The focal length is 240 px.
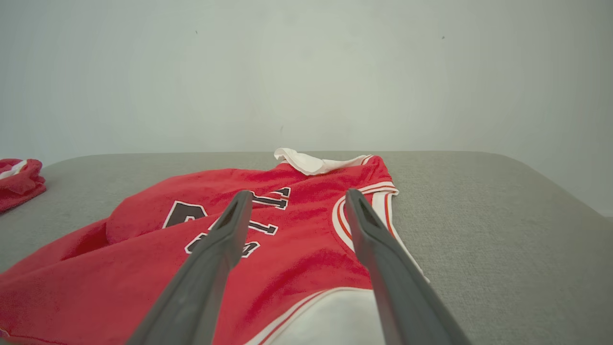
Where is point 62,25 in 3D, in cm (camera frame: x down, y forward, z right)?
(-44.4, 57.1, -65.3)

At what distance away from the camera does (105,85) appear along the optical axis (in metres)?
0.638

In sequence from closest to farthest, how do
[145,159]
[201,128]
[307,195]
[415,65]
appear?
[307,195] → [145,159] → [415,65] → [201,128]

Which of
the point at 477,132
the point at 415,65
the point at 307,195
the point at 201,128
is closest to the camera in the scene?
the point at 307,195

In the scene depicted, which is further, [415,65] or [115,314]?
[415,65]

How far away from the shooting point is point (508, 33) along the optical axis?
18.58 inches

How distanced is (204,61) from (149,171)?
33.8 cm

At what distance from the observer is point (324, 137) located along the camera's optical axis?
63.5cm

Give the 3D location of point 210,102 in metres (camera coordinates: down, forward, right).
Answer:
(-0.241, 0.628, -0.262)

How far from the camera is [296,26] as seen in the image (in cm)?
52.1

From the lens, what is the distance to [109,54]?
1.958ft

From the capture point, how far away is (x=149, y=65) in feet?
1.971

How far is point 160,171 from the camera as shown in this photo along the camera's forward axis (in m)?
0.405

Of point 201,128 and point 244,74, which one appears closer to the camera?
point 244,74

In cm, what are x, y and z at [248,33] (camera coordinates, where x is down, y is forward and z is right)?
(-37.1, 53.9, -13.6)

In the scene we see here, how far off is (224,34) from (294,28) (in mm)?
170

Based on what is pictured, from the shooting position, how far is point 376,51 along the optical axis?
0.525 m

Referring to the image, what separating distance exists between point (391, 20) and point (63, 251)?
66.2cm

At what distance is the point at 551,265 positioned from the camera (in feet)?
0.685

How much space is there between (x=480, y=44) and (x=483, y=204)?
1.381 feet

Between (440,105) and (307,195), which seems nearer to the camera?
(307,195)

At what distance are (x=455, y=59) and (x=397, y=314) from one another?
25.06 inches

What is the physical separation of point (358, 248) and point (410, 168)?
33.1 centimetres
